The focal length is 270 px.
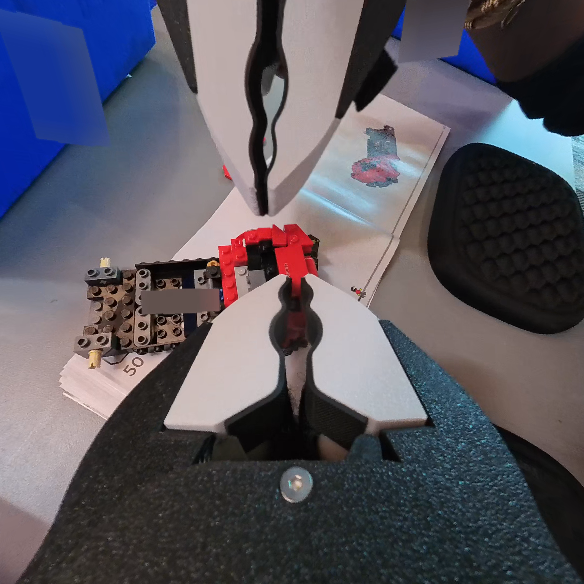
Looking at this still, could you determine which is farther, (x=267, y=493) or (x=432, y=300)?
(x=432, y=300)

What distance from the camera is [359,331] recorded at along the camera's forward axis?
9.0 cm

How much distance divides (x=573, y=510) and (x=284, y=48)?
0.246 meters

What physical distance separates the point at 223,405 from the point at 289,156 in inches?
4.04

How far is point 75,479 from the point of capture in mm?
55

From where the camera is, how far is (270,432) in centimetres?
7.4

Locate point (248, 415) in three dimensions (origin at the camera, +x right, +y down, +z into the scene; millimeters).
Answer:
(-10, 30, 66)

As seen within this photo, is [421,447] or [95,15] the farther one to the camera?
[95,15]

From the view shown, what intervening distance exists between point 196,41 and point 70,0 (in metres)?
0.149

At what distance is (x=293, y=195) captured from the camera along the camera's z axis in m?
0.136

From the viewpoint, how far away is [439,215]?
22.0cm

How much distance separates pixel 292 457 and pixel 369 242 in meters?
0.154

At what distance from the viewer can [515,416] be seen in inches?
6.57

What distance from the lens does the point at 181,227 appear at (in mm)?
192

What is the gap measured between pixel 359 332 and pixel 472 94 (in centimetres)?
40.9

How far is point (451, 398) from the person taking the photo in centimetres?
6.8

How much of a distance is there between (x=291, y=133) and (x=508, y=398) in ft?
0.665

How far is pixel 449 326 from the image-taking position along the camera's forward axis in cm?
18.8

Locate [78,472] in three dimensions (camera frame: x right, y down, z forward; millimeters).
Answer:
(-44, 37, 56)

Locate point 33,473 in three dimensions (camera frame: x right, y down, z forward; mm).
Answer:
(-117, 82, 124)

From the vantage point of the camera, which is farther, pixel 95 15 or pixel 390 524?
pixel 95 15
